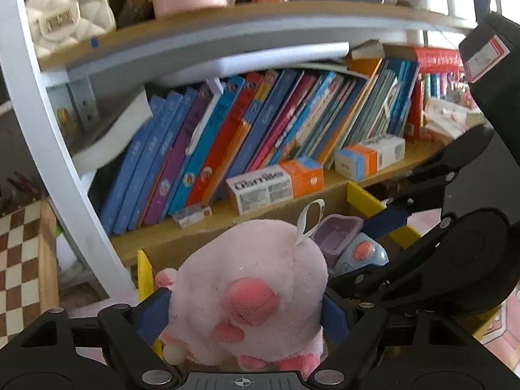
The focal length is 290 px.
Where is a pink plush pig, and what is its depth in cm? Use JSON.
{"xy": [246, 297], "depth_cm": 10.8}
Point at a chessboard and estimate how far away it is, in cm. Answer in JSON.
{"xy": [23, 237], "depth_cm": 31.6}
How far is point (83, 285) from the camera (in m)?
0.438
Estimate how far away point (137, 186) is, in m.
0.419
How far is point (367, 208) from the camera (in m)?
0.282
